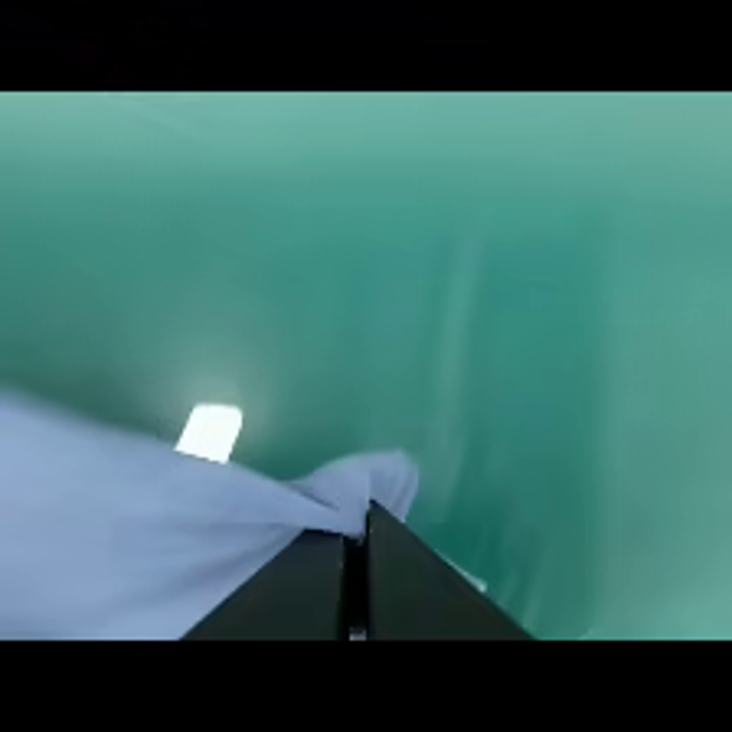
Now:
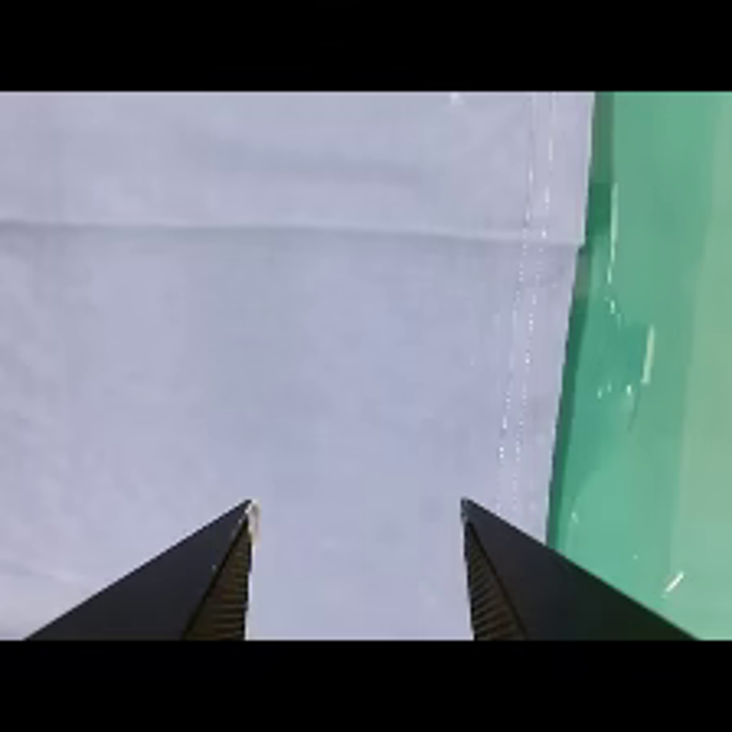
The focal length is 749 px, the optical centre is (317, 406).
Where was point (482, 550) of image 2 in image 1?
on the gripper
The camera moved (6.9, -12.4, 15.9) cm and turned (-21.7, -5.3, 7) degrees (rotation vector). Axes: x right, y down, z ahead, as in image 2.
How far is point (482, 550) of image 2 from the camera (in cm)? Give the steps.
In image 1: it moves with the camera, so can't triangulate
Estimated depth ~ 14.3 cm
